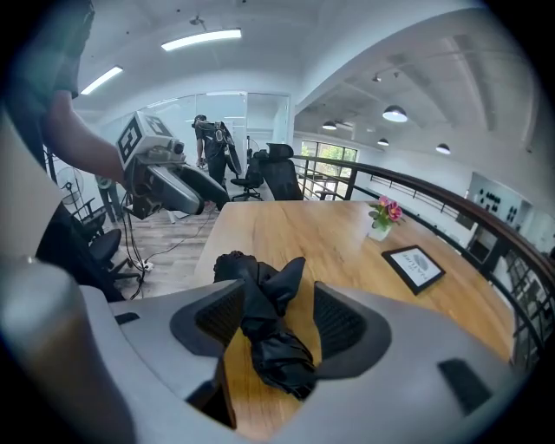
Looking at the point at (297, 192) and the point at (310, 112), what sits nearer the lens is the point at (297, 192).
The vector from the point at (310, 112) to the point at (189, 136) has a length of 3.71 metres.
Of the point at (304, 146) and the point at (362, 171), the one farther from the camera is the point at (304, 146).
Relative to the camera, the point at (315, 107) sits at a depth of 3.45 metres.
The distance separating the point at (297, 192) and the point at (304, 146) is roughly 4.16 metres.
Along the camera's viewing axis, the point at (315, 205) is 0.61 metres out.
The distance between the lens and the point at (189, 136) is 2.22 metres.
